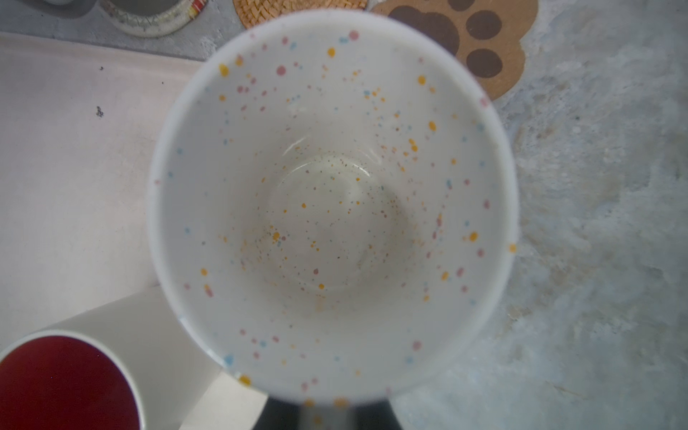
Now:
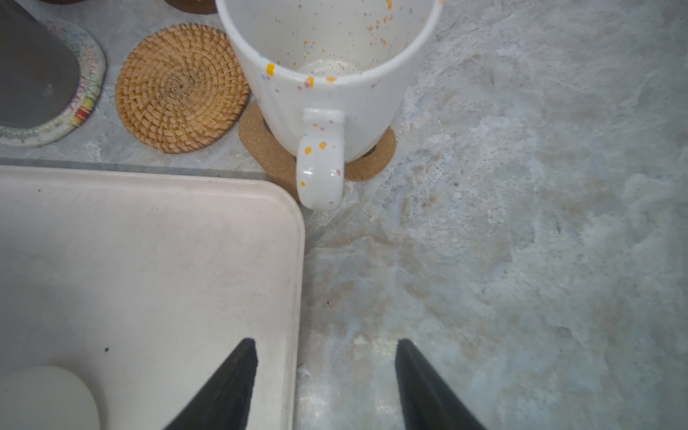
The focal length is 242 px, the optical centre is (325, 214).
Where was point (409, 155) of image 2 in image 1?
[532, 82]
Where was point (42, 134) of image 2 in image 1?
[162, 23]
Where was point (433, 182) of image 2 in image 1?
[553, 113]
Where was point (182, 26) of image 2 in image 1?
out of view
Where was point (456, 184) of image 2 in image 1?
[577, 118]
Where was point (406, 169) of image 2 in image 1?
[527, 97]
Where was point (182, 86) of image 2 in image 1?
out of view
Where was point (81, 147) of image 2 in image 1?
[196, 42]
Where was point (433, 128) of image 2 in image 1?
[564, 54]
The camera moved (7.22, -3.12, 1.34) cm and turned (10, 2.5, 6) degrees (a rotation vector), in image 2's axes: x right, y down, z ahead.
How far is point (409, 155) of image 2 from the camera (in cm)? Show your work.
Same point in image 1: (532, 82)
Lens distortion: small, but non-square pixels can throw off triangulation
Depth by eye ≈ 18.7 cm
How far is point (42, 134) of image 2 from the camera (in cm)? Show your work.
Same point in image 1: (162, 23)
Lens distortion: small, but non-square pixels can throw off triangulation
Depth by eye ≈ 18.5 cm
